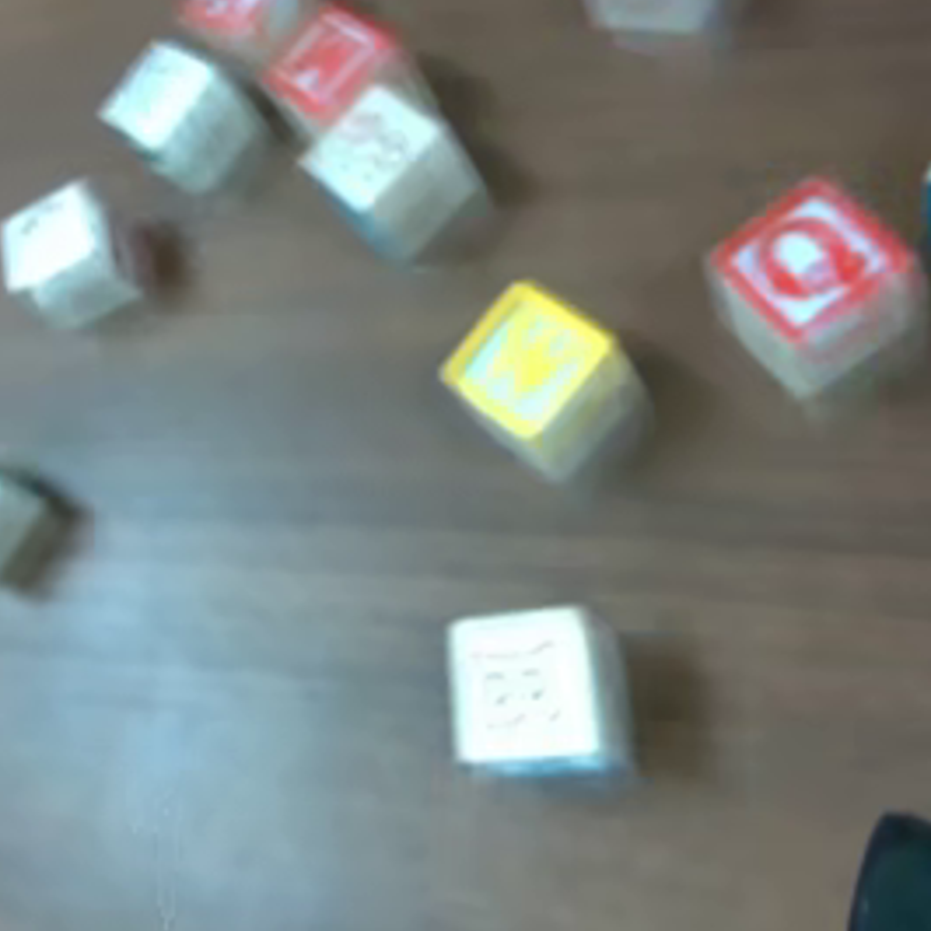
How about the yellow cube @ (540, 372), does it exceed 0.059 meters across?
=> Nope.
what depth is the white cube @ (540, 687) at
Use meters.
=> About 0.230 meters.
